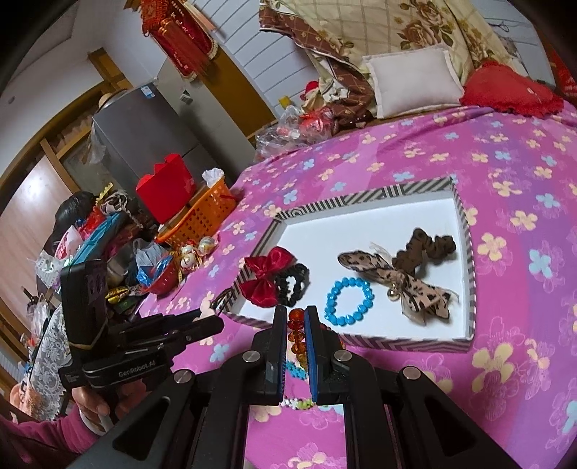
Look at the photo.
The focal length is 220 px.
Q1. Say which is nearer to the lens: the spot at pixel <353, 332> or the spot at pixel <235, 422>. Answer in a sentence.
A1. In the comparison between the spot at pixel <353, 332> and the spot at pixel <235, 422>, the closer to the camera is the spot at pixel <235, 422>.

Q2. Work out how far the spot at pixel <210, 99> is from the camera's viewpoint. In centimetres, please. Tell me briefly.
A2. The depth of the spot at pixel <210, 99> is 130.8 cm.

Q3. The spot at pixel <121, 140> closer than 200 cm to the lens? Yes or no?
A3. Yes.

Q4. i need the depth for the spot at pixel <206, 102>
In centimetres, please. Answer in a sentence.
A4. In this image, the depth of the spot at pixel <206, 102> is roughly 134.5 cm.

Q5. Which is further into the scene, the spot at pixel <121, 350> or the spot at pixel <274, 242>? Answer in a sentence.
A5. Depth comparison of the spot at pixel <121, 350> and the spot at pixel <274, 242>: the farther is the spot at pixel <274, 242>.

